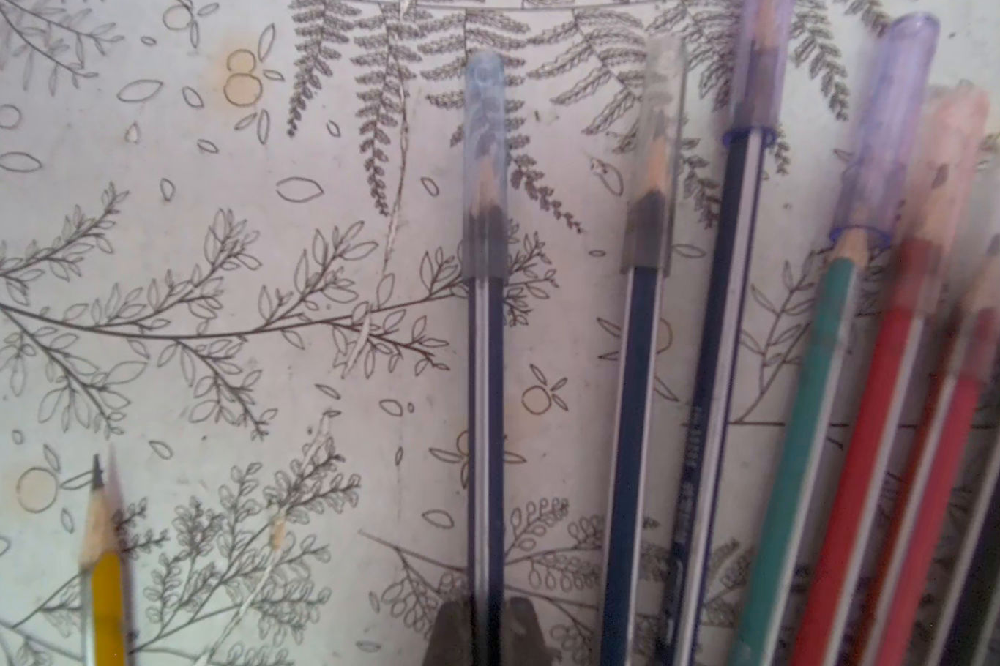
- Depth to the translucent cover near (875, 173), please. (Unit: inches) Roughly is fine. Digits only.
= 4
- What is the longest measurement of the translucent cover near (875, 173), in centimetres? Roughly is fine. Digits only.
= 5
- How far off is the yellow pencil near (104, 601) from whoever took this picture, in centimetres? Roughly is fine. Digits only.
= 10
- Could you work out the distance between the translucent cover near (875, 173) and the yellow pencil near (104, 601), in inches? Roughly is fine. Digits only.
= 7
